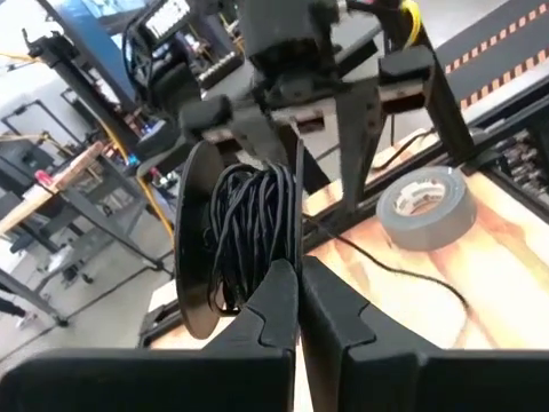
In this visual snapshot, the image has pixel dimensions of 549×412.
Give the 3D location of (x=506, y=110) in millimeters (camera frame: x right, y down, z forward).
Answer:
(396, -164, 640)

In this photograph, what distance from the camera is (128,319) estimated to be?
8.539 feet

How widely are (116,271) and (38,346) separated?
896mm

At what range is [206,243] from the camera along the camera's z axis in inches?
5.08

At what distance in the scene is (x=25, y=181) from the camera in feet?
11.172

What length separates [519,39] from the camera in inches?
86.02

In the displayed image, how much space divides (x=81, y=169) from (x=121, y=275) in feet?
3.582

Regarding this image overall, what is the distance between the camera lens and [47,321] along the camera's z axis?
3445 mm

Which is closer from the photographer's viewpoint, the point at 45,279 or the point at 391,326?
the point at 391,326

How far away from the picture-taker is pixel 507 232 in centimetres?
49.1

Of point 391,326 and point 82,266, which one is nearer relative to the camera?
point 391,326

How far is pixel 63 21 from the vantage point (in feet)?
2.568

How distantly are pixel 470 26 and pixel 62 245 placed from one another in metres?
3.951

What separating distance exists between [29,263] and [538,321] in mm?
4079

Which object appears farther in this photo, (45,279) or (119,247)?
(119,247)

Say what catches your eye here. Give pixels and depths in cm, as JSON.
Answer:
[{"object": "grey tape roll", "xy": [422, 206], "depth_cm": 55.7}]

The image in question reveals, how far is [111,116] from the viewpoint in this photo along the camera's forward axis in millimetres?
992

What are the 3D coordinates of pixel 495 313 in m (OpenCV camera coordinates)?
(0.252, 0.122, 0.423)
